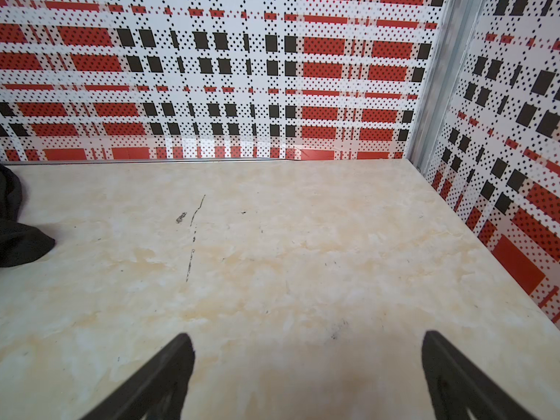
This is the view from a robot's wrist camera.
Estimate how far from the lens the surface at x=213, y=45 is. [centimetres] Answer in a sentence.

Measured from the camera, the surface at x=213, y=45 is 40.5 cm away.

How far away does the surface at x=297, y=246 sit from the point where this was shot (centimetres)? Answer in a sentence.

The z-distance from the camera to the surface at x=297, y=246 is 28.5 cm.

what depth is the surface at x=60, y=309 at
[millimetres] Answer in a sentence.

The depth of the surface at x=60, y=309 is 243 mm.

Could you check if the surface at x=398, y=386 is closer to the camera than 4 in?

nope

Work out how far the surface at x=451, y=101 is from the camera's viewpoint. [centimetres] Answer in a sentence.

The camera is separated from the surface at x=451, y=101 by 39.0 cm.

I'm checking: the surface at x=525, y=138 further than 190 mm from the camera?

yep

